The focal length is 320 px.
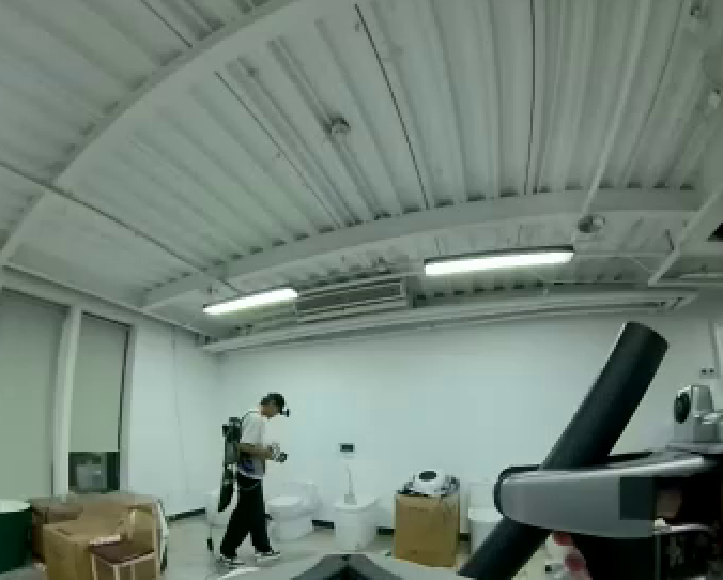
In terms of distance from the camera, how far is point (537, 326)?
3.582 metres

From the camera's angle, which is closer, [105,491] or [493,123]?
[493,123]

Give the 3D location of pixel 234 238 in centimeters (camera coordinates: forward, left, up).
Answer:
(289.6, 113.6, 50.2)

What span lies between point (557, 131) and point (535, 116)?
201mm

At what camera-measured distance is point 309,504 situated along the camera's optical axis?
3169 mm

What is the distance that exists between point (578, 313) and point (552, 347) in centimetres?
49.6

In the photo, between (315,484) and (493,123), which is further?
(315,484)

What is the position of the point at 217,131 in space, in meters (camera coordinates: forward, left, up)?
(1.868, 0.833, 0.993)

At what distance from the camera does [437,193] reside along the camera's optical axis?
8.166 feet

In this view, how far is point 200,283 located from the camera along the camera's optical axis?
10.618 ft

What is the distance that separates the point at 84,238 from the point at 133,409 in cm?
211.0

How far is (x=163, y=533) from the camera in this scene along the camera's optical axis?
1.778 metres

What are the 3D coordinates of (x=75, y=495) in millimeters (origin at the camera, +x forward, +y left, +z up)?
(1911, 2673, -1693)

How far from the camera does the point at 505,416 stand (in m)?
3.258

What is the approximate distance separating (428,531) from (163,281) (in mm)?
3890

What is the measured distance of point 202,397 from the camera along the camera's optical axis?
4.253 metres

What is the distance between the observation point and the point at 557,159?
6.783 ft

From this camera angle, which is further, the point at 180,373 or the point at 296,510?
the point at 180,373

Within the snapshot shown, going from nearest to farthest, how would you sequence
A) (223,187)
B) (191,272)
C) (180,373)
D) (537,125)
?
(537,125) → (223,187) → (191,272) → (180,373)

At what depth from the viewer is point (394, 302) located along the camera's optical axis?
3.518 metres

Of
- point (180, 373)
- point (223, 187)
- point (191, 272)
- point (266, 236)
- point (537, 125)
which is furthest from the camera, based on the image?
point (180, 373)

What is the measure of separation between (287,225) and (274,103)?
115.8cm

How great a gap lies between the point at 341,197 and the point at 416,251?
99.9 centimetres
